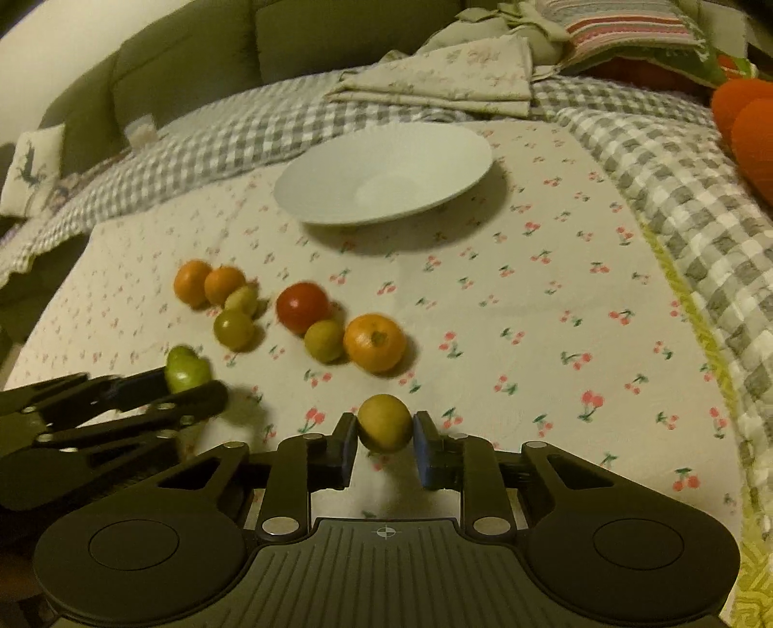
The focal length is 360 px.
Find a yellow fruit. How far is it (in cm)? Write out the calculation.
Pixel: (385, 423)
Opposite edges: (381, 394), (388, 453)
Apparent size = √((388 - 381)² + (453 - 394)²) = 59 px
True size ≈ 2.2 cm
Depth = focal length × true size / apparent size = 360 × 2.2 / 59 = 13.4 cm
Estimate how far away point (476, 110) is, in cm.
39.9
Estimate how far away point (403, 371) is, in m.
0.211
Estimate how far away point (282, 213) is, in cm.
36.9
